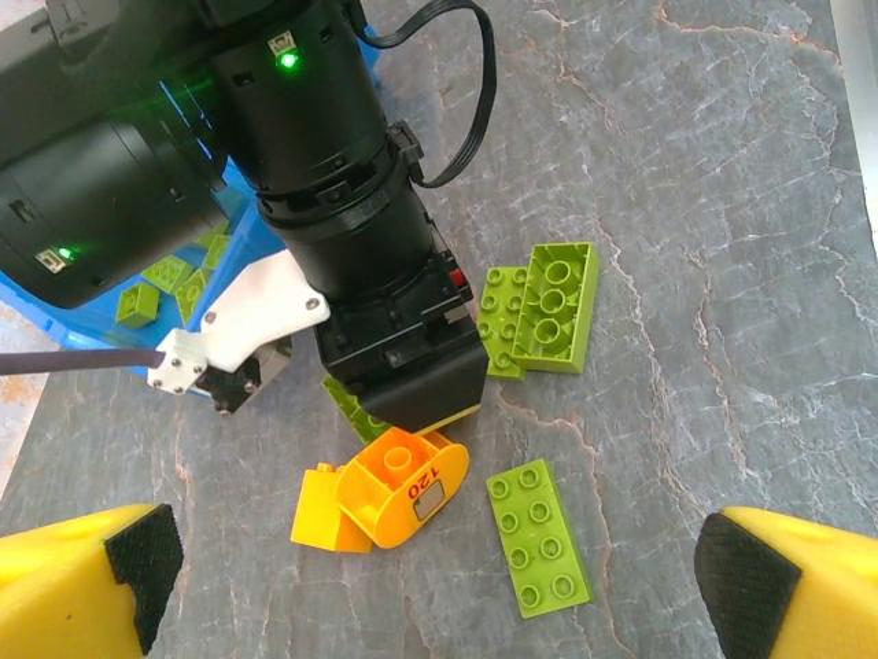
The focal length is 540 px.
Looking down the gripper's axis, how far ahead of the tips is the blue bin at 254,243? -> about 297 mm
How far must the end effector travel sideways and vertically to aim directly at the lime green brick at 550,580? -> right 49 mm, down 128 mm
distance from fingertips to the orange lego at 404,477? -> about 166 mm
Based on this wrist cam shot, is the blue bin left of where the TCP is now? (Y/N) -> Y
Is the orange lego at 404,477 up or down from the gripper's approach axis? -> down
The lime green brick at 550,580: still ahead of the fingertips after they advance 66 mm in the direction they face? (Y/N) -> Y
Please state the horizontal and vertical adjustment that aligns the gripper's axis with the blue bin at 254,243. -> left 131 mm, down 38 mm
